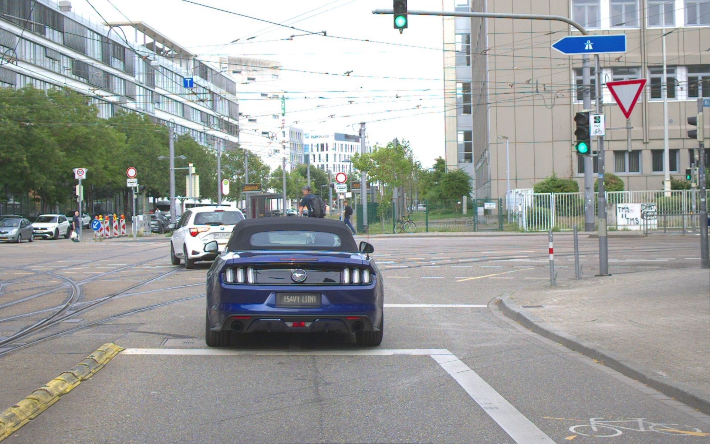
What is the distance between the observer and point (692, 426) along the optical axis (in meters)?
8.87

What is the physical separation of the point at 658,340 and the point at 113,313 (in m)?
8.07

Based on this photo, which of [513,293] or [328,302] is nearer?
[328,302]

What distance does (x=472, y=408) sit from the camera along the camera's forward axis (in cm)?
965

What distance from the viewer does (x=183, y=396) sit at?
1027cm

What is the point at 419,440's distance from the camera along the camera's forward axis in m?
8.45

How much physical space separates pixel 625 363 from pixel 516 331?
397 centimetres

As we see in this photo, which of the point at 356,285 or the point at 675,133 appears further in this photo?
the point at 675,133

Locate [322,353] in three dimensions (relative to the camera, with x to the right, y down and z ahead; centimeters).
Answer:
(-32, 141, 1320)

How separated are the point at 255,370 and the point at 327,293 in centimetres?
116

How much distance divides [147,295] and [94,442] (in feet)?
42.5

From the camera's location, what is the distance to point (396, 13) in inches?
947

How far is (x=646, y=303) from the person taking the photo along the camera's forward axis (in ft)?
57.2

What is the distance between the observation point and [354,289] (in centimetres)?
1251

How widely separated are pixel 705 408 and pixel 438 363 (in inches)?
130

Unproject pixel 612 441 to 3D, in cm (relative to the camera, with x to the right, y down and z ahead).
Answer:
(169, 145, 827)

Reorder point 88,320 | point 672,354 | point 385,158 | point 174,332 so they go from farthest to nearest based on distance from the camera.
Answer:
1. point 385,158
2. point 88,320
3. point 174,332
4. point 672,354

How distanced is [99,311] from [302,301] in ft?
20.9

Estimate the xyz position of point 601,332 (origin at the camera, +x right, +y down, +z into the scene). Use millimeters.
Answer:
(2875, 1314, 14636)

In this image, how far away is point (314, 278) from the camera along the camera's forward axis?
12442mm

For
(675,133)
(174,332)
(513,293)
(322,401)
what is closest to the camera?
(322,401)

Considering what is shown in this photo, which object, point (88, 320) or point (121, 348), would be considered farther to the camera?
point (88, 320)

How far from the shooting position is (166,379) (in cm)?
1124
